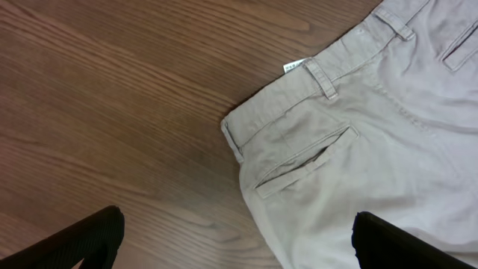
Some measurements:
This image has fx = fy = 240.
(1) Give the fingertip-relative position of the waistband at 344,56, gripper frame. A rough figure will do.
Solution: Right by 5in, up by 1in and forward by 9in.
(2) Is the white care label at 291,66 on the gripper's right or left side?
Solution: Right.
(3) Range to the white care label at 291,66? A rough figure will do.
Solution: 12in.
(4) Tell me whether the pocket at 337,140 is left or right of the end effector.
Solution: Right.
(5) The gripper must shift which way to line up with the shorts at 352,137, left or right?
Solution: Right.
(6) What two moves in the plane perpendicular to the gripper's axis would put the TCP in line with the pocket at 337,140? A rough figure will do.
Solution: Right by 5in and down by 3in.
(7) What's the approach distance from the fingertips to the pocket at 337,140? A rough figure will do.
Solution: 8in.
